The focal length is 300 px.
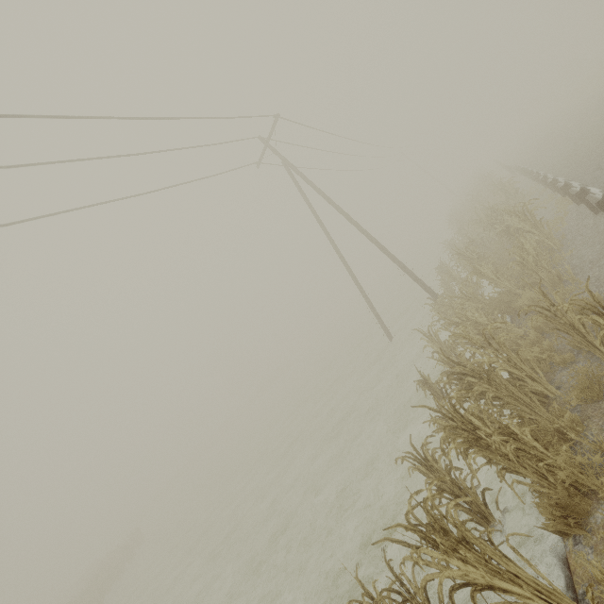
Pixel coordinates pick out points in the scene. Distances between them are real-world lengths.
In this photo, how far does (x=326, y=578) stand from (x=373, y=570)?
167cm

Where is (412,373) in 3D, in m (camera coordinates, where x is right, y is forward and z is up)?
(4.66, 12.69, -2.99)

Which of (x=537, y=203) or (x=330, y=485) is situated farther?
(x=537, y=203)

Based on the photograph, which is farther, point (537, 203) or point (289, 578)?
point (537, 203)

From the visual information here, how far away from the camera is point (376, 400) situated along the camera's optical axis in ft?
44.5

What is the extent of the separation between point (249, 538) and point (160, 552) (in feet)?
53.9

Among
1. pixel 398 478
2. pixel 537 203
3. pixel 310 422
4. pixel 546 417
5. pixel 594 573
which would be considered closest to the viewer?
pixel 594 573

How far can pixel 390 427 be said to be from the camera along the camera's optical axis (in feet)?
35.0

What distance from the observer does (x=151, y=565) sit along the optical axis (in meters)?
22.3

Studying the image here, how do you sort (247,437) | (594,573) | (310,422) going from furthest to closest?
(247,437)
(310,422)
(594,573)

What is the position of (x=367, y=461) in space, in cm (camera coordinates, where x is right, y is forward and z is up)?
(219, 1009, -534)

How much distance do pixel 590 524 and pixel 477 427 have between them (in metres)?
1.41

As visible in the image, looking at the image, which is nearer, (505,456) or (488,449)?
(505,456)

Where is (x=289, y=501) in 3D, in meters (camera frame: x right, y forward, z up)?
(-0.53, 12.61, -8.33)

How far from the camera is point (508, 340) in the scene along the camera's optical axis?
7074 millimetres
